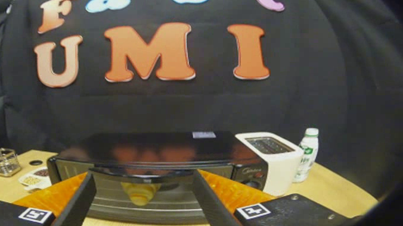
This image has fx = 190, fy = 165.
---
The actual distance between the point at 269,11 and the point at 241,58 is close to 31.4 centimeters.
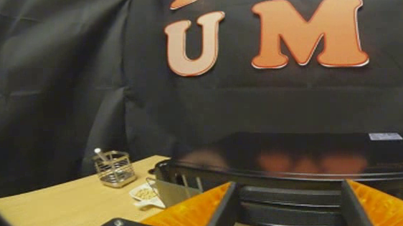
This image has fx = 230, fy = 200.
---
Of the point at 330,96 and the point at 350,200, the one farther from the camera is the point at 330,96.
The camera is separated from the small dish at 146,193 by 59.7 centimeters.
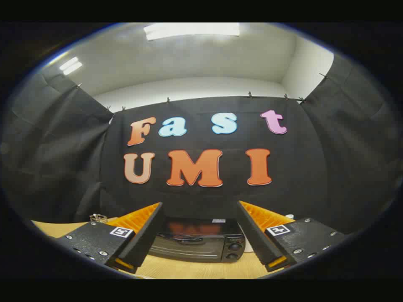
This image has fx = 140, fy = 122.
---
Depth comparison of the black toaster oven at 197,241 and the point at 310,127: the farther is the point at 310,127.
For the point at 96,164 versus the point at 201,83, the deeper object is the point at 201,83.
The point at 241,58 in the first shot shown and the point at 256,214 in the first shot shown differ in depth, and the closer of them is the point at 256,214 in the first shot shown.
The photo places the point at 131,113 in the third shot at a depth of 114.4 centimeters.
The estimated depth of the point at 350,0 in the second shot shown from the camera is 49.9 centimeters.
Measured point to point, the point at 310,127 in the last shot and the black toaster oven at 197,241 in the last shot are 116.1 centimeters apart.
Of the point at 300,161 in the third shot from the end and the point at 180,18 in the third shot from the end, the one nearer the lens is the point at 300,161 in the third shot from the end.
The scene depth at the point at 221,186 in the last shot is 78.5 centimeters.
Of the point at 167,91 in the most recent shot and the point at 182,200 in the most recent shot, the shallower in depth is the point at 182,200 in the most recent shot.
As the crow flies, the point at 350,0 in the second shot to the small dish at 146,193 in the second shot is 87.5 centimeters.
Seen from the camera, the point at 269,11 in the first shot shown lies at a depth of 71.0 centimeters.
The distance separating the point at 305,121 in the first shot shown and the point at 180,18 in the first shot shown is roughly 76.8 centimeters.
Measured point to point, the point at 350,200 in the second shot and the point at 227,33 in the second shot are 77.5 centimeters apart.
